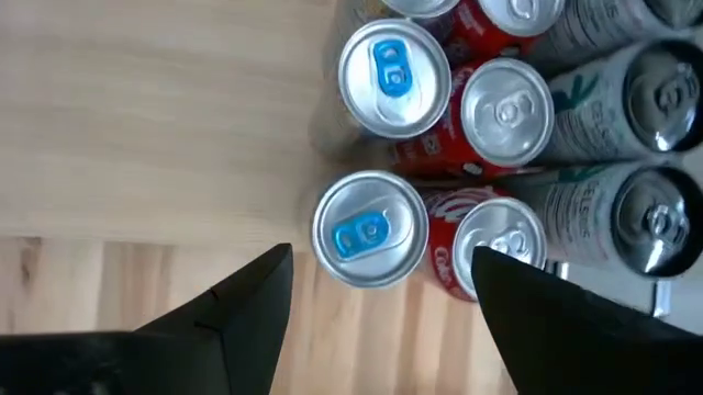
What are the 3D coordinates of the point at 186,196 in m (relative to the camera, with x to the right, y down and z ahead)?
(-0.127, 0.000, 0.261)

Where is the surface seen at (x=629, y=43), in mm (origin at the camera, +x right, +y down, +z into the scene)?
(130, -74, 168)

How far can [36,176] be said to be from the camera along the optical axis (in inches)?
9.44

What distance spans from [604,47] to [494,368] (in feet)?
1.04

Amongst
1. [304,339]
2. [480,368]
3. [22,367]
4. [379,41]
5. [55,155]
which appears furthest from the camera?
[480,368]

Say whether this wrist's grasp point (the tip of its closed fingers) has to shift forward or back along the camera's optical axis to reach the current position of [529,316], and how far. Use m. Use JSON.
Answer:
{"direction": "back", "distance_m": 0.032}

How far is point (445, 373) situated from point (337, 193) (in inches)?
11.29

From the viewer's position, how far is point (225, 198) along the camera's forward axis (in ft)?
0.88

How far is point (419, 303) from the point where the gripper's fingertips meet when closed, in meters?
0.26

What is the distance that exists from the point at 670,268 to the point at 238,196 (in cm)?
26.1

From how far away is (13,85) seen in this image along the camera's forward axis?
237 mm

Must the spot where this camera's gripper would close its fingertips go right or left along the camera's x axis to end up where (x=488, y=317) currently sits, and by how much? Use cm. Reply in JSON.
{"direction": "right", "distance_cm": 2.5}

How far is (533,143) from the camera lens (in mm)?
184

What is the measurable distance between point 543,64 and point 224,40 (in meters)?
0.22

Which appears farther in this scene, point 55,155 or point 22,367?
point 55,155

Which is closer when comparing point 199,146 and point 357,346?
point 199,146

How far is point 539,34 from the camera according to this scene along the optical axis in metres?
0.18

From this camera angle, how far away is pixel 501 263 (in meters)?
0.09

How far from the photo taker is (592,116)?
0.17m

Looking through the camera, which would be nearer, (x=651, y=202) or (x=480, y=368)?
(x=651, y=202)

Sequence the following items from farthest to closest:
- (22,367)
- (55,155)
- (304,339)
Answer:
(304,339), (55,155), (22,367)

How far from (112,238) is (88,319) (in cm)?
8.7

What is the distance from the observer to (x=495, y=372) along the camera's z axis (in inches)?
14.55

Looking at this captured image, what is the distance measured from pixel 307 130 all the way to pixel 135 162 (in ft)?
0.41

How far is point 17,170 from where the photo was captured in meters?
0.24

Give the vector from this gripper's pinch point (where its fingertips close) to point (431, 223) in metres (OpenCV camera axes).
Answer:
(0.029, -0.005, 0.081)

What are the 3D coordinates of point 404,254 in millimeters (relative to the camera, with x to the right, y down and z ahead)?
(21, 25, 160)
